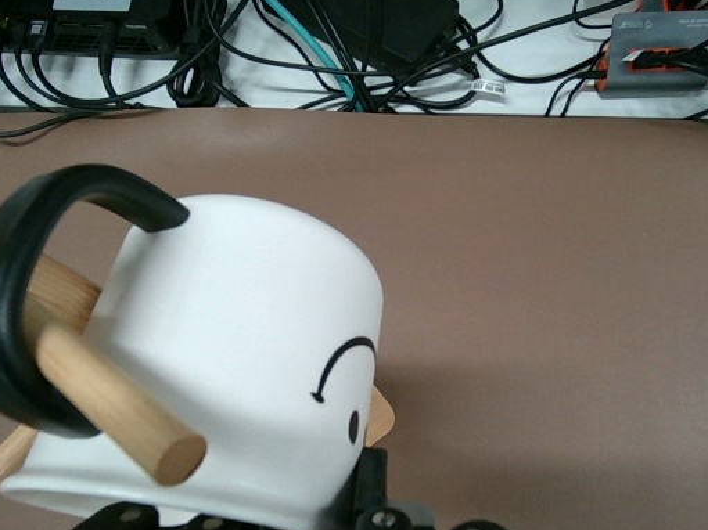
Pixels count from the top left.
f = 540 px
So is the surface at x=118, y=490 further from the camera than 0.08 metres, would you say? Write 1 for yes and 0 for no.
1
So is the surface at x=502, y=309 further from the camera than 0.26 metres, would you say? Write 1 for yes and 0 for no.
1
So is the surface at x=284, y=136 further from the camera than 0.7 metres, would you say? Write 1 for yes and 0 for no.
0
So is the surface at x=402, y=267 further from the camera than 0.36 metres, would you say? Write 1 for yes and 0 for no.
1
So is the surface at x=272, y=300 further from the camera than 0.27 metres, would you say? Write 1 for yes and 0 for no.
0
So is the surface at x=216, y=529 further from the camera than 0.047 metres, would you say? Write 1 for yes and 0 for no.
1
